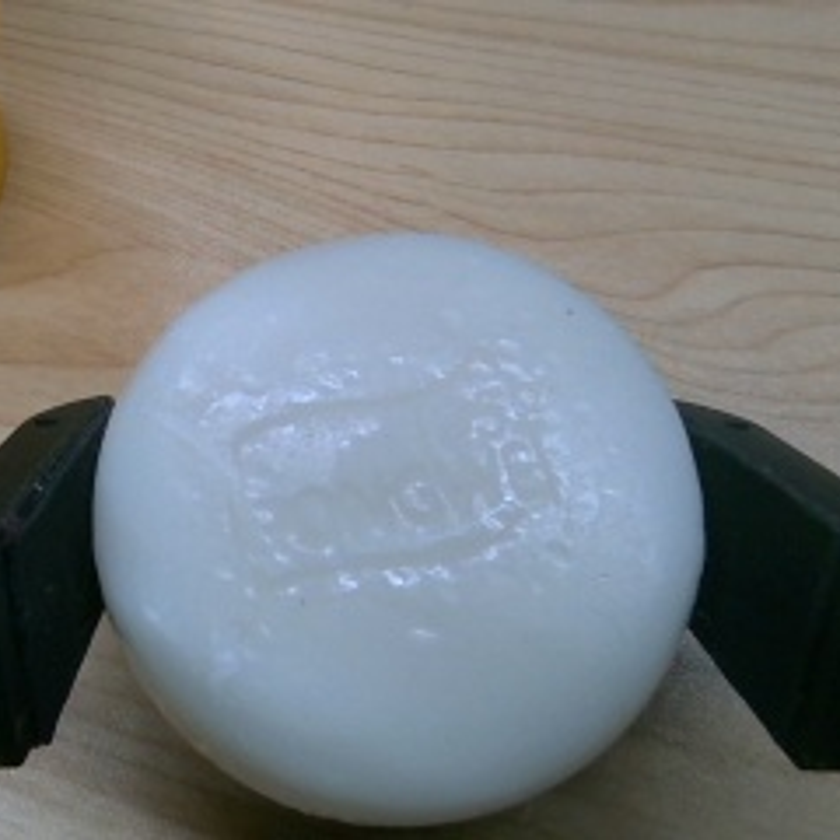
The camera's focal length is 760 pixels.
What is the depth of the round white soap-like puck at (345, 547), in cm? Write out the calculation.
Real size ≈ 5.9 cm
Opposite edges: (118, 623), (685, 434)
Size in the image = √((685 − 118)² + (623 − 434)²) = 598 px
Distance from the camera = focal length × real size / size in the image = 760 × 5.9 / 598 = 7.5 cm
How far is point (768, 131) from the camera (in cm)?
13.6
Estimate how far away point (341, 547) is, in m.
0.07
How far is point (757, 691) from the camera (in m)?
0.08
